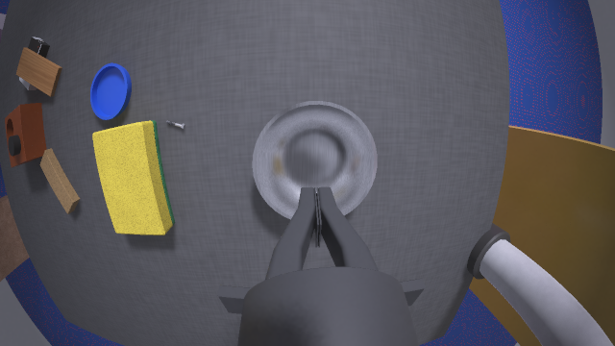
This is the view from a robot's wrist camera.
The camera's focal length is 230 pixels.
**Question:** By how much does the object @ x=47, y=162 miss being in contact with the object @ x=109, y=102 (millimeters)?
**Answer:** 119

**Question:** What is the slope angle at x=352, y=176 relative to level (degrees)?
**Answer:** 45

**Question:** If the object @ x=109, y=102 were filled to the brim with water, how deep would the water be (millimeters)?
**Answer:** 8

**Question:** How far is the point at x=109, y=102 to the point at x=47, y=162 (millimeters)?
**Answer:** 152

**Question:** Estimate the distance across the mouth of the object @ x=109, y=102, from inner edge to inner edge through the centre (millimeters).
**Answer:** 55

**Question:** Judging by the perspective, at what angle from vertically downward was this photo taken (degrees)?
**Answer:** 16

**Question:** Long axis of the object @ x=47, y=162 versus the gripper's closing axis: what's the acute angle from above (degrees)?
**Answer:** 53

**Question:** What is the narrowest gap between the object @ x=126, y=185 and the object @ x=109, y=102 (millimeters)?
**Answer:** 10

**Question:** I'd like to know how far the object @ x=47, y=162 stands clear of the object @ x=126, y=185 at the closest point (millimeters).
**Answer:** 86

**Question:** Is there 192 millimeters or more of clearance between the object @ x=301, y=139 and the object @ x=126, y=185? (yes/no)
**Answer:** No.

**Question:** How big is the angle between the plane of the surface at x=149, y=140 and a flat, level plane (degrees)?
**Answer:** 90

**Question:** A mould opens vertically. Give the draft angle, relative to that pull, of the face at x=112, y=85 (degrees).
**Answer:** 90

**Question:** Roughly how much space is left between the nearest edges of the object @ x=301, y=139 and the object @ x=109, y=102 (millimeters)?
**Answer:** 150

